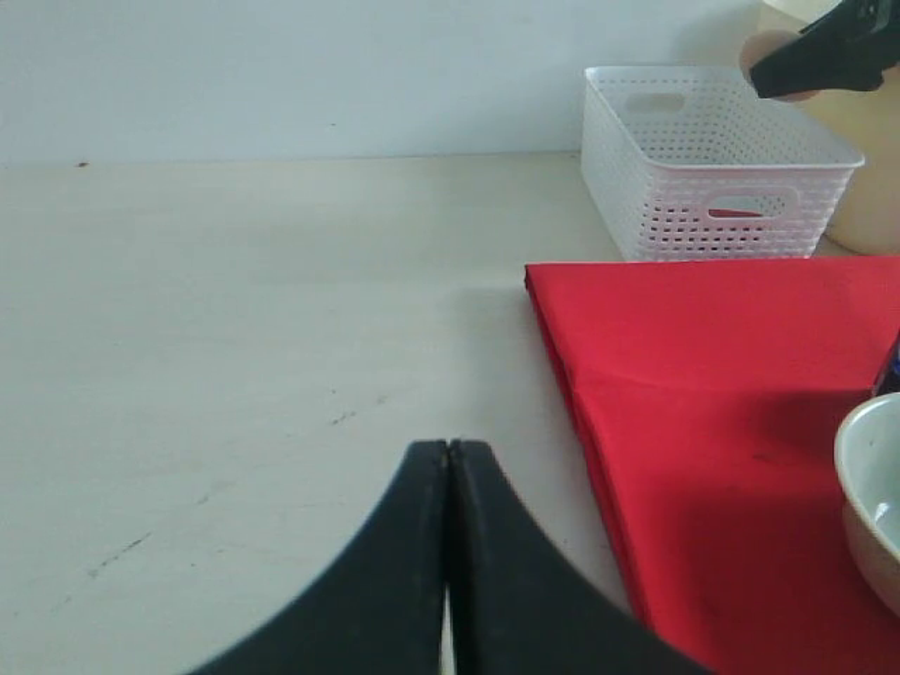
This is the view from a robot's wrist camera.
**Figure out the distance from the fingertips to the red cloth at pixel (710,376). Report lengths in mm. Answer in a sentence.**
The gap between the jaw tips and the red cloth is about 311 millimetres.

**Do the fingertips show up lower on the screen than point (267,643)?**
No.

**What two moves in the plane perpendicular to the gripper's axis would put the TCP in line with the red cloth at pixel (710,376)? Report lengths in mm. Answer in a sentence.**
To line the gripper up with the red cloth at pixel (710,376) in its own frame, it should move 147 millimetres to the right and 103 millimetres down.

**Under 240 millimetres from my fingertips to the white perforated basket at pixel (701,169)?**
no

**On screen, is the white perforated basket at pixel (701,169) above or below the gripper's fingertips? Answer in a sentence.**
The white perforated basket at pixel (701,169) appears above the gripper's fingertips in the photo.

